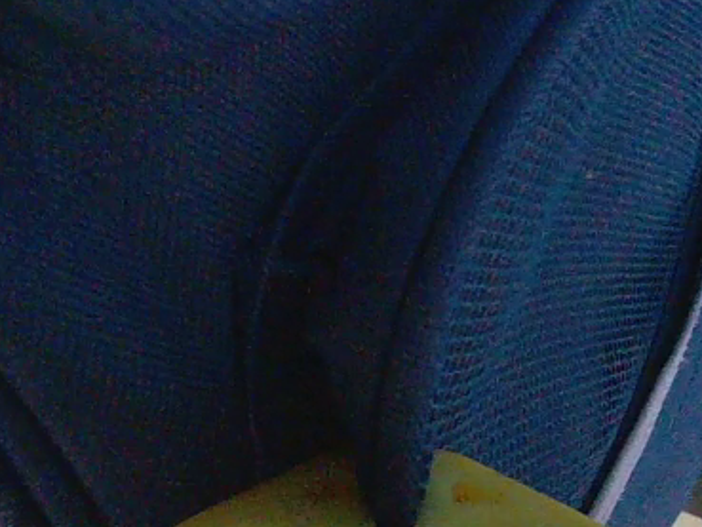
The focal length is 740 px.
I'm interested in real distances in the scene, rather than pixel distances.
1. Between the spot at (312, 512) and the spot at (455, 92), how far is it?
4.9cm
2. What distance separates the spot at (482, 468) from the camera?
8.5cm
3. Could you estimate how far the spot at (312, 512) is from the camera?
7.5cm
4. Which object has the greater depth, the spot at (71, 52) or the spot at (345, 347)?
the spot at (345, 347)
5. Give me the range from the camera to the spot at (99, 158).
7.1cm
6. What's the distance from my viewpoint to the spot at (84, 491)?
8.2cm
